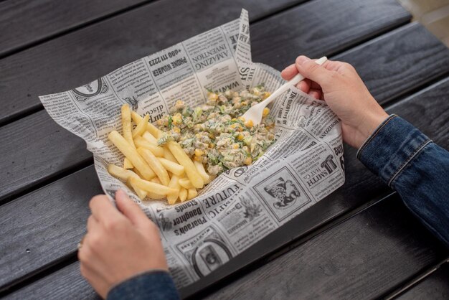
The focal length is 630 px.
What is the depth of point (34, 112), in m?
0.890
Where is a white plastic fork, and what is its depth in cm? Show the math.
Location: (277, 93)
Edge pixels: (245, 120), (325, 56)
Size in pixels = √((325 − 245)² + (120 − 56)²) = 102 px
Actual size ≈ 13.9 cm
Depth = focal length × actual size ÷ size in pixels = 630 × 13.9 ÷ 102 = 85.9 cm
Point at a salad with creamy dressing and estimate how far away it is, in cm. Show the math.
Location: (220, 130)
Edge pixels: (161, 130), (273, 127)
Size in pixels = √((273 − 161)² + (130 − 127)²) = 112 px
Actual size ≈ 14.9 cm
Depth = focal length × actual size ÷ size in pixels = 630 × 14.9 ÷ 112 = 83.8 cm
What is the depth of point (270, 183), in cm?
76.8
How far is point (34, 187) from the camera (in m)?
0.821
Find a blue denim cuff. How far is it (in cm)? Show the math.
Location: (391, 148)
Edge pixels: (369, 169), (414, 127)
Size in pixels = √((414 − 369)² + (169 − 127)²) = 62 px
Actual size ≈ 7.8 cm
Depth = focal length × actual size ÷ size in pixels = 630 × 7.8 ÷ 62 = 79.3 cm
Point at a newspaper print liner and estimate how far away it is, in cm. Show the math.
Location: (235, 188)
Edge pixels: (44, 95), (317, 201)
Size in pixels = √((317 − 44)² + (201 − 95)²) = 293 px
Actual size ≈ 37.1 cm
Depth = focal length × actual size ÷ size in pixels = 630 × 37.1 ÷ 293 = 79.8 cm
